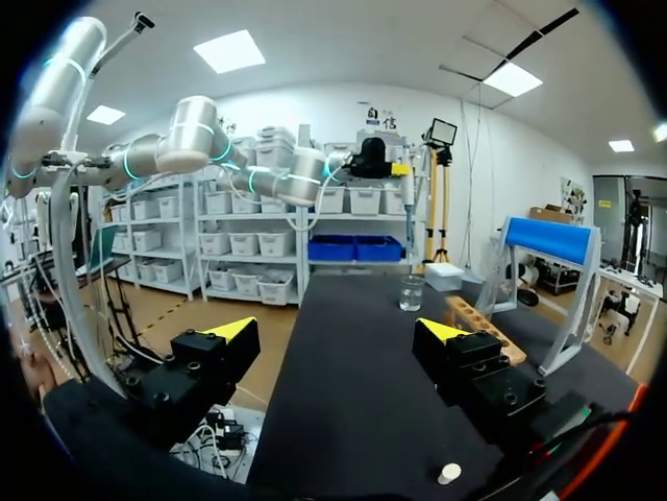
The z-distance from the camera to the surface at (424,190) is 225.2 centimeters.
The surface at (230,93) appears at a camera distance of 221.8 centimeters.
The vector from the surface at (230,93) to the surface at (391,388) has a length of 336.8 centimeters.
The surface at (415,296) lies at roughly 54.0 centimeters from the camera.
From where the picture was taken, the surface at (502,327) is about 40.7 centimeters away.
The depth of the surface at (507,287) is 192.9 centimeters.
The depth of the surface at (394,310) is 56.4 centimeters.
